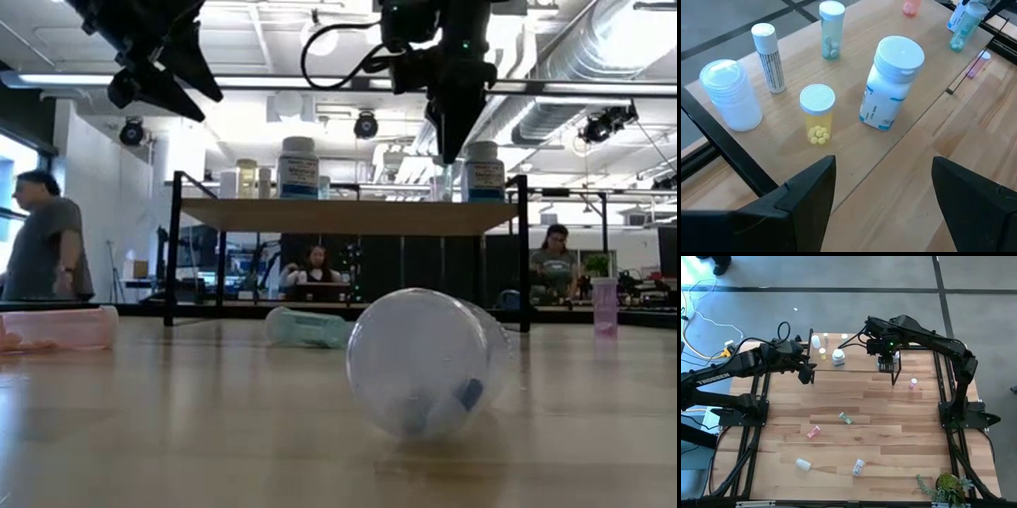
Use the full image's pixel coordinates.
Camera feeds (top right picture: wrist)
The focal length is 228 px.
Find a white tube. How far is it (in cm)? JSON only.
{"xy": [768, 59], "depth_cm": 20.0}
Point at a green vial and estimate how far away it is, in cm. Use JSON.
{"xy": [829, 29], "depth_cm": 24.5}
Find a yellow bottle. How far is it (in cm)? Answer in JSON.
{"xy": [817, 115], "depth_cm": 17.1}
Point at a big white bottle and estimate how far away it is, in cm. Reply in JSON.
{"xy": [889, 83], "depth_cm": 18.4}
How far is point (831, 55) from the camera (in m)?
0.274
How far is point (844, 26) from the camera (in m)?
0.319
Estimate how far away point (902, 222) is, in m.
0.332
